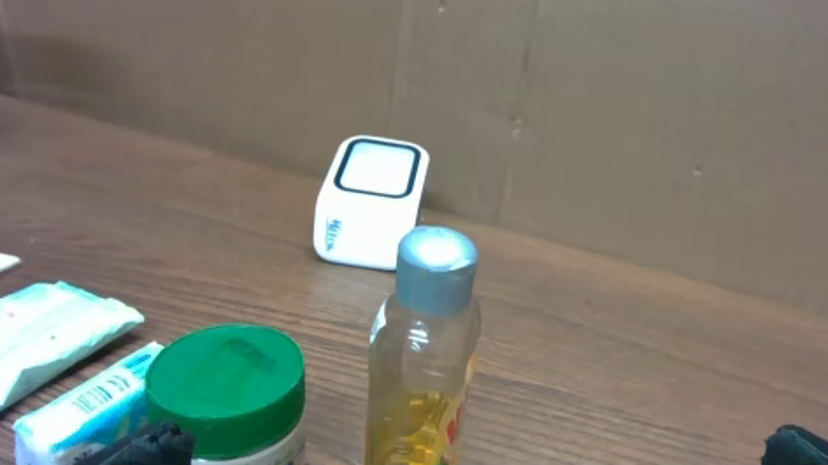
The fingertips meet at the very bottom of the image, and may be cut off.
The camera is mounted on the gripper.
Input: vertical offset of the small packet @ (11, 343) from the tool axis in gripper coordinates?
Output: Down by 11.8 centimetres.
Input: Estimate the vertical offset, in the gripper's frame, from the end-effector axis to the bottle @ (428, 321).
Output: Down by 4.7 centimetres.
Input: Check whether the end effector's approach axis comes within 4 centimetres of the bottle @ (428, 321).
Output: No.
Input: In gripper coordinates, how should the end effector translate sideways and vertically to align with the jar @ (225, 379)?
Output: Left by 11.6 centimetres / down by 8.5 centimetres.
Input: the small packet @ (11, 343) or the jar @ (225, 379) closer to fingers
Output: The jar.
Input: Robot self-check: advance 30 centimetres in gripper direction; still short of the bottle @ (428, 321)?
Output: No.
